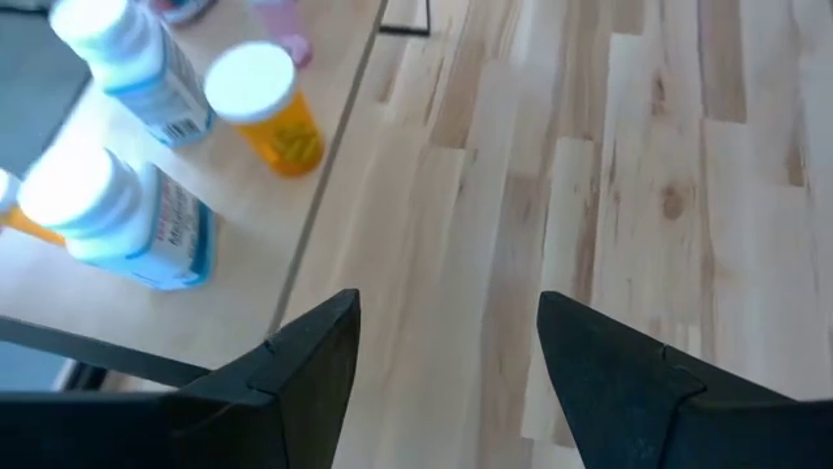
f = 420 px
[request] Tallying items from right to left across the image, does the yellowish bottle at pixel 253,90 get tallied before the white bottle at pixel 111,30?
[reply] Yes.
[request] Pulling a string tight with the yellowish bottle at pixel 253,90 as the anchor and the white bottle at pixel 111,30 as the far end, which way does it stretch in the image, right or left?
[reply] Left.
